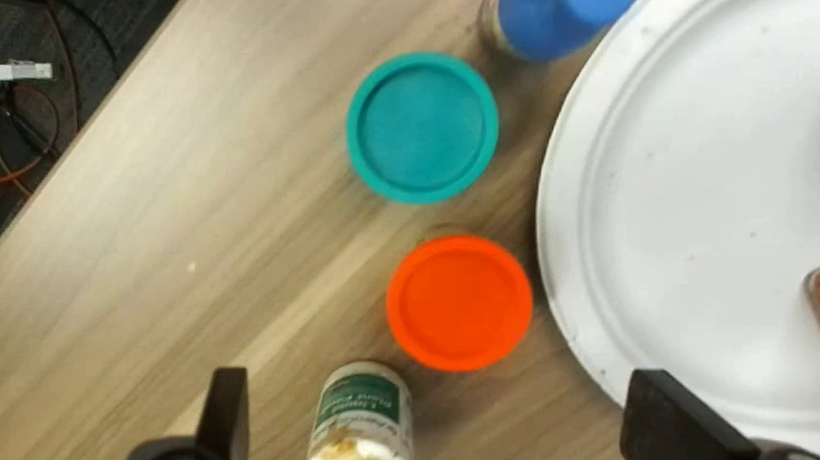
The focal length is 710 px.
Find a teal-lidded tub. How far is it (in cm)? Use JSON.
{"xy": [422, 128], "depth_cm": 24.2}
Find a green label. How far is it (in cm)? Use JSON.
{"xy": [363, 396], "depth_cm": 28.6}
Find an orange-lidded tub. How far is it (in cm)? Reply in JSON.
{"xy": [460, 303], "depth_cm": 25.8}
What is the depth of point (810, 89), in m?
0.266
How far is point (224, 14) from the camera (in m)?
0.286
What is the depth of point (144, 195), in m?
0.313
